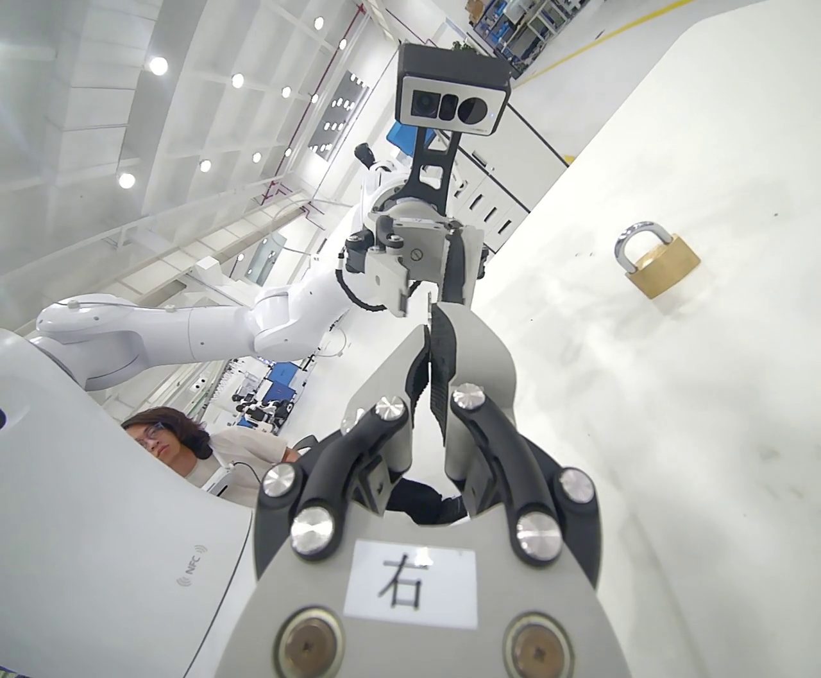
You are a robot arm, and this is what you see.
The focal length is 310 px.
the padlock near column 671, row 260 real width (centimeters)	6
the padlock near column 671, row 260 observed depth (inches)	9
